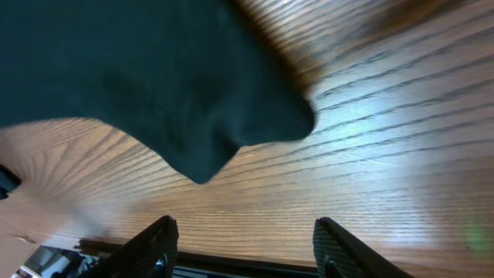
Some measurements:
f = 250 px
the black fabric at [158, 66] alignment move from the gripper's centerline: 55 mm to the left, 46 mm up
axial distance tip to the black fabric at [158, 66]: 91 mm
